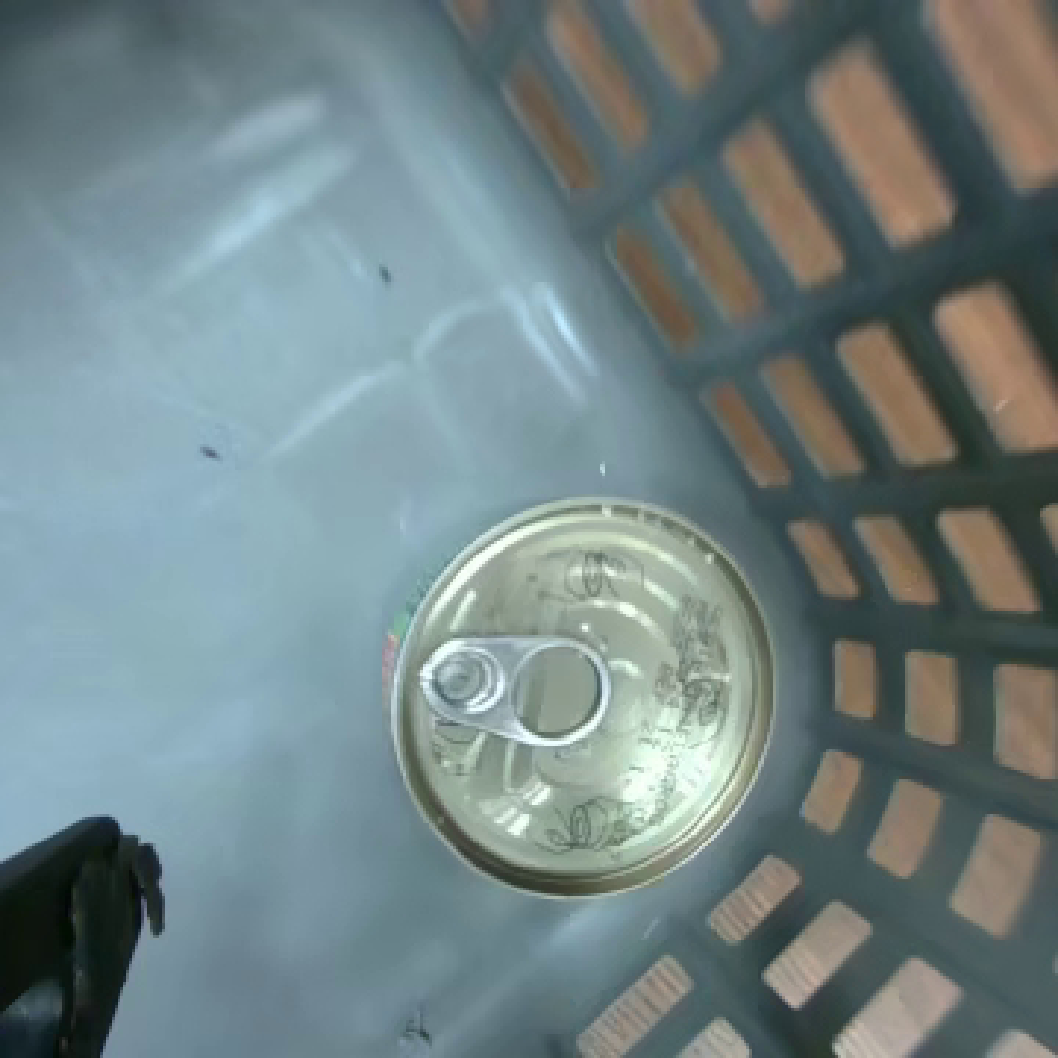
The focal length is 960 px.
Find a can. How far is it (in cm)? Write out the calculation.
Location: (580, 650)
Edges: (561, 501), (604, 892)
Apparent size = √((604 − 561)² + (892 − 501)²) = 393 px
True size ≈ 8.5 cm
Depth = focal length × true size ÷ apparent size = 960 × 8.5 ÷ 393 = 20.8 cm
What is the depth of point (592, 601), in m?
0.211
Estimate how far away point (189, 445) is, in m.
0.184
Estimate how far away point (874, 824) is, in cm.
19.3
